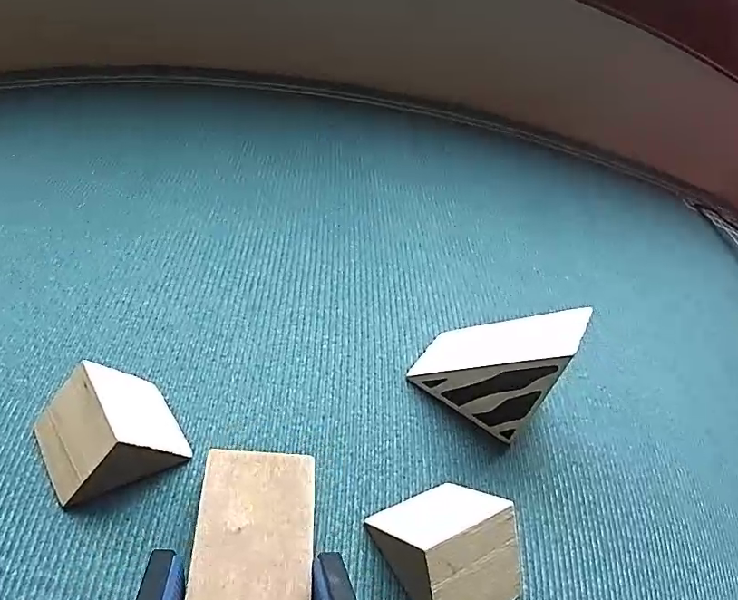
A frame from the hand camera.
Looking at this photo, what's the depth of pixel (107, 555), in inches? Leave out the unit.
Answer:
4.4
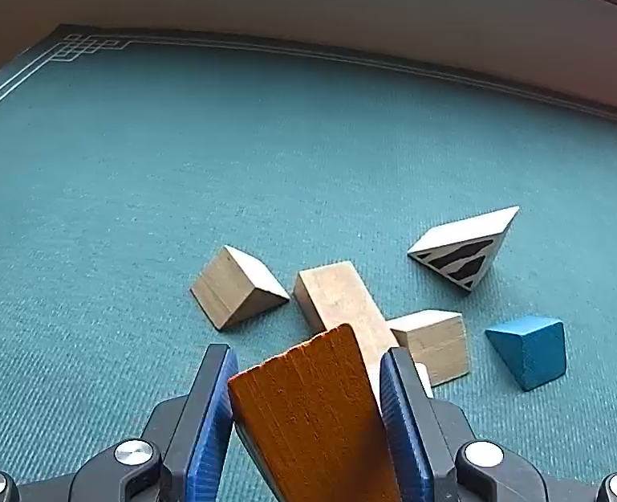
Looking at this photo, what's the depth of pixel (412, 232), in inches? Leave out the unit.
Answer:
11.0
